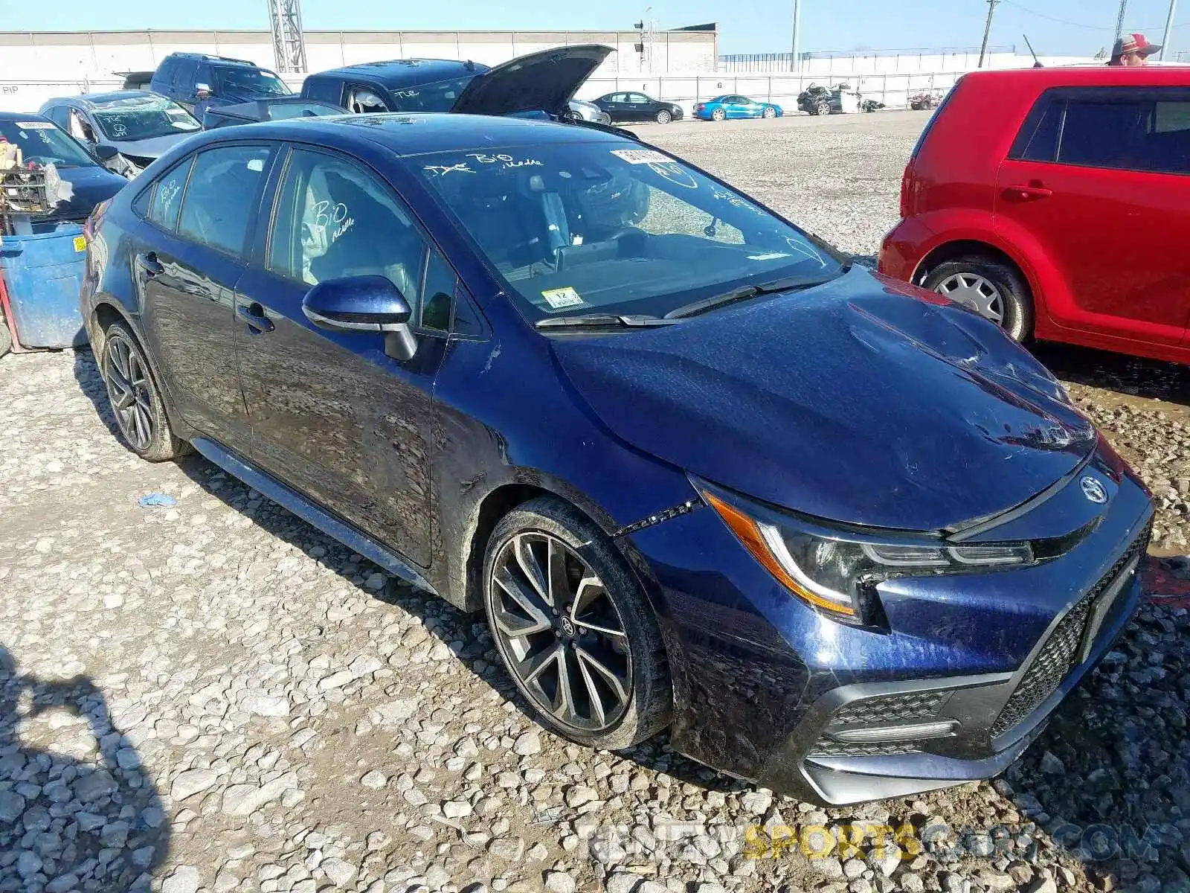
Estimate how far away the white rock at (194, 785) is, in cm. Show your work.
Opposite edges: (170, 793), (217, 774)
True span ≈ 14.2 cm
Apparent span = √((217 - 170)² + (793 - 774)²) = 51 px
Focal length ≈ 930 px
Depth = focal length × true span / apparent span = 930 × 14.2 / 51 = 258.9 cm
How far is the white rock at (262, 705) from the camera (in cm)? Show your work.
Opposite edges: (240, 704), (289, 706)
True span ≈ 15.6 cm
Apparent span = √((289 - 240)² + (706 - 704)²) = 49 px
Depth = focal length × true span / apparent span = 930 × 15.6 / 49 = 296.1 cm
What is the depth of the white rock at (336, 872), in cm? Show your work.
Opposite edges: (327, 859), (349, 881)
True span ≈ 7.7 cm
Apparent span = √((349 - 327)² + (881 - 859)²) = 31 px
Depth = focal length × true span / apparent span = 930 × 7.7 / 31 = 231.0 cm
